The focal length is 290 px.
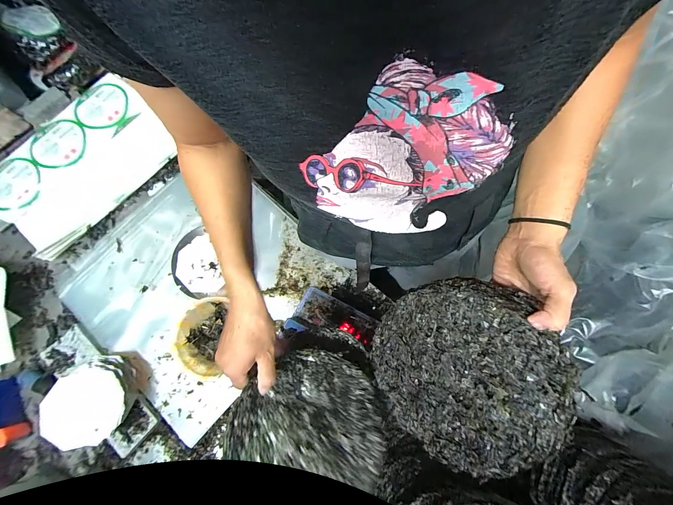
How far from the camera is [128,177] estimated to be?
3.292ft

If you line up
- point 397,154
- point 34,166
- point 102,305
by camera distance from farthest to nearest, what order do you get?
point 34,166 > point 102,305 > point 397,154

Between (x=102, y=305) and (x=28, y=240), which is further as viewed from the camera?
(x=28, y=240)

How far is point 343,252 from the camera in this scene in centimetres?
42.6

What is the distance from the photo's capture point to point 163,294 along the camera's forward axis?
2.599ft

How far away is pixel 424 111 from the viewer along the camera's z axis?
19.0cm

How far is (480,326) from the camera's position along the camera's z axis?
30.4cm

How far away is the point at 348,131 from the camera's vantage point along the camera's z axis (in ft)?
0.644

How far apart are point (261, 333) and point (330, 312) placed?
1.147ft

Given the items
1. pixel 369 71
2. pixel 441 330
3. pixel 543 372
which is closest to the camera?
pixel 369 71

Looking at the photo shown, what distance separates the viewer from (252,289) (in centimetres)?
34.4

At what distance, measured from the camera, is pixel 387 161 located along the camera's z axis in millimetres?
213

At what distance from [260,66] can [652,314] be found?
104.5 cm

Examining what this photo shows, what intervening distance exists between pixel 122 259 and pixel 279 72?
2.706 feet

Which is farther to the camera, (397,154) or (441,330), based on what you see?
(441,330)

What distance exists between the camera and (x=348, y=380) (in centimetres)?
40.6

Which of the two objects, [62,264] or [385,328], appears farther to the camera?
[62,264]

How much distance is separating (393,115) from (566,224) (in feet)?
0.808

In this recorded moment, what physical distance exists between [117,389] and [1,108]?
0.936 m

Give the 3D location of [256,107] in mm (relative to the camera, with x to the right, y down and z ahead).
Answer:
(-54, -98, 195)

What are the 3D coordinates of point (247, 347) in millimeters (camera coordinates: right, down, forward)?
(-104, 111, 333)

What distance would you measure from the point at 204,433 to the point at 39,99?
1.097 metres

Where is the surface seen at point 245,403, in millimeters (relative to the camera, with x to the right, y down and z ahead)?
(-115, 190, 361)
